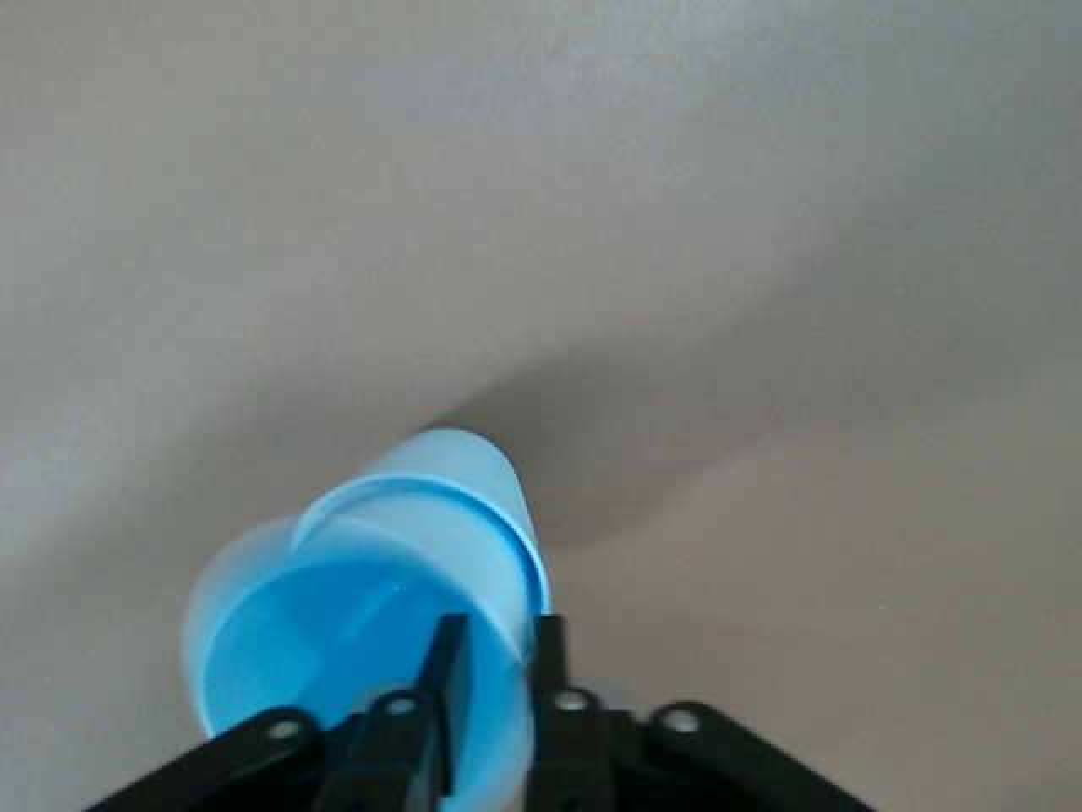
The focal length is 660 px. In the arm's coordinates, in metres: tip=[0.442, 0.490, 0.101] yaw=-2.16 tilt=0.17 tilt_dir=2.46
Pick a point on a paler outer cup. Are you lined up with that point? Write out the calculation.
Paler outer cup: pixel (465, 491)
Going straight down, the gripper lands at: (502, 646)
Error right in the picture ≈ -0.010 m
Error up in the picture ≈ 0.032 m
Picture right, in the arm's axes = (cos(yaw), sin(yaw)) = (cos(-2.16), sin(-2.16)) = (-0.556, -0.831)
Picture up, in the arm's axes = (-sin(yaw), cos(yaw)) = (0.831, -0.556)
Move = error right · picture right + error up · picture up = -0.010 · (-0.556, -0.831) + 0.032 · (0.831, -0.556) = (0.032, -0.009) m
Goal = tip + move = (0.442, 0.490) + (0.032, -0.009) = (0.474, 0.481) m
Distance to move = √(0.032² + (-0.009)²) = 0.033 m
Lined up (within 0.02 m)? 0.033 ≥ 0.02, so no
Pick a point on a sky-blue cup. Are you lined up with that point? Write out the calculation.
Sky-blue cup: pixel (364, 635)
Going straight down, the gripper lands at: (502, 646)
Error right in the picture ≈ -0.039 m
Error up in the picture ≈ -0.007 m
Picture right, in the arm's axes = (cos(yaw), sin(yaw)) = (cos(-2.16), sin(-2.16)) = (-0.556, -0.831)
Picture up, in the arm's axes = (-sin(yaw), cos(yaw)) = (0.831, -0.556)
Move = error right · picture right + error up · picture up = -0.039 · (-0.556, -0.831) + (-0.007) · (0.831, -0.556) = (0.016, 0.036) m
Goal = tip + move = (0.442, 0.490) + (0.016, 0.036) = (0.458, 0.526) m
Distance to move = √(0.016² + 0.036²) = 0.039 m
Lined up (within 0.02 m)? 0.039 ≥ 0.02, so no
